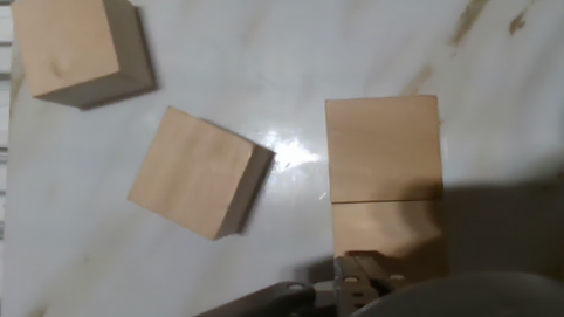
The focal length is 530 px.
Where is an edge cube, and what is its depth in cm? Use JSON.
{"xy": [74, 42], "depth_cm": 26.2}
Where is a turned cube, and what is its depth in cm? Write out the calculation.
Pixel: (198, 172)
Endpoints: (179, 224), (222, 128)
Apparent size = √((222 − 179)² + (224 − 128)²) = 105 px
Real size ≈ 5.0 cm
Depth = focal length × real size ÷ apparent size = 530 × 5.0 ÷ 105 = 25.2 cm
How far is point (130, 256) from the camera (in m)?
0.304
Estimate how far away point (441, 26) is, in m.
0.287
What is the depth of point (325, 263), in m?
0.289
